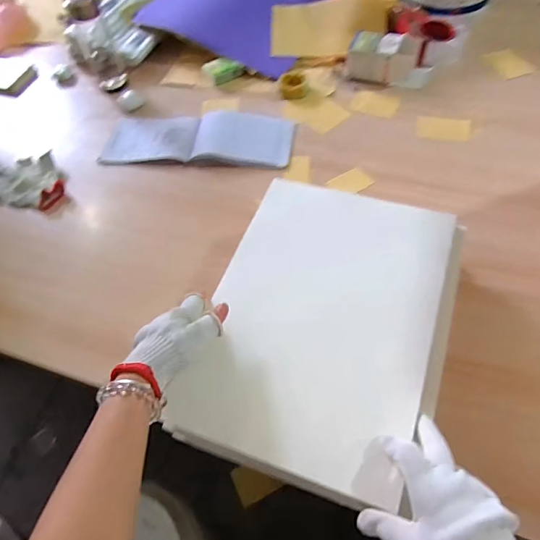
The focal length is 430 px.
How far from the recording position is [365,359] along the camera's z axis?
50.8cm

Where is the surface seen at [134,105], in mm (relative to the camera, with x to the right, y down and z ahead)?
(-301, -365, 949)

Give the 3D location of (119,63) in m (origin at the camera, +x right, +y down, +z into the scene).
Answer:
(-0.344, -0.471, 0.975)

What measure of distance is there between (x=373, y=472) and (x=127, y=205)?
0.604 m

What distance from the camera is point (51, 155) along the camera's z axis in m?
0.859

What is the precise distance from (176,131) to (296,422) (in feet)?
2.118

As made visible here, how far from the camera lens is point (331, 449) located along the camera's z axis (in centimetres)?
44.0

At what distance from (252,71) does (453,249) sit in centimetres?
64.8

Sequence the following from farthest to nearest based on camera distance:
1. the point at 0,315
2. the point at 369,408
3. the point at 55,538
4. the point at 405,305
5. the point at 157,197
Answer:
1. the point at 157,197
2. the point at 0,315
3. the point at 405,305
4. the point at 369,408
5. the point at 55,538

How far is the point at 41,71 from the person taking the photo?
1.081m

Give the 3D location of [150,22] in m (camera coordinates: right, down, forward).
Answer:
(-0.294, -0.608, 1.053)

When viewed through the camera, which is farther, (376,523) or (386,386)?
(386,386)

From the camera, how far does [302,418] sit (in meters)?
0.472

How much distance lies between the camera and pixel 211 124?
866mm

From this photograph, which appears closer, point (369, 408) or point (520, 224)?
point (369, 408)

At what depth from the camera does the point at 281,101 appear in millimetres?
899

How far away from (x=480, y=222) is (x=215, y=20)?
2.658ft

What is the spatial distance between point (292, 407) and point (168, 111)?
710 mm

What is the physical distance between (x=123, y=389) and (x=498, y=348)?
1.633 ft

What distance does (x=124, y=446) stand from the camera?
360 mm

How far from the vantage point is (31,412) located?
4.794ft

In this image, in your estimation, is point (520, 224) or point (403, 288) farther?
point (520, 224)

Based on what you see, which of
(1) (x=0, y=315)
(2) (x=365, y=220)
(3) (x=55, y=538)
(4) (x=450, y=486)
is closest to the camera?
(3) (x=55, y=538)
